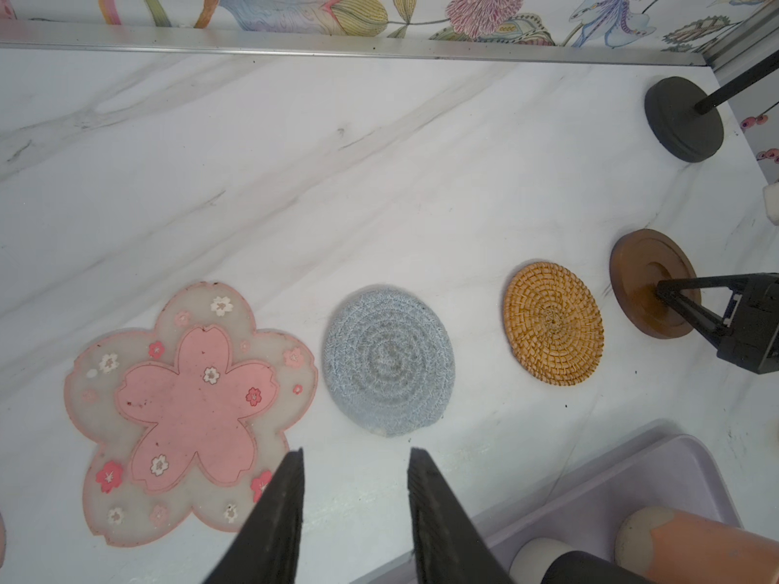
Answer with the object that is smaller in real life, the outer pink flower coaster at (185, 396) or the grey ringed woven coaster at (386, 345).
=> the grey ringed woven coaster
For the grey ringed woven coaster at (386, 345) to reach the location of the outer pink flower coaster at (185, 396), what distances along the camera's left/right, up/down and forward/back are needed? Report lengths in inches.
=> 5.4 inches to the left, 1.0 inches down, 1.5 inches back
